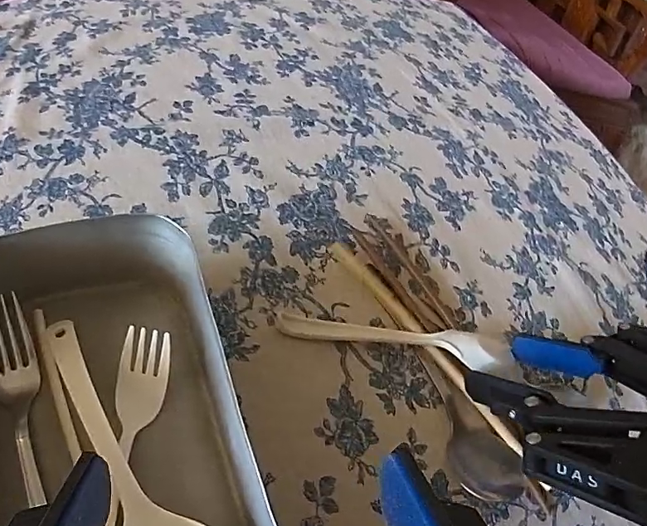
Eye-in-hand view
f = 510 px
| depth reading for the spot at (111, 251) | 24.3cm. |
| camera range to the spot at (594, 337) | 26.0cm. |
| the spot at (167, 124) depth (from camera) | 36.6cm. |
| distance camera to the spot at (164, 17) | 49.7cm. |
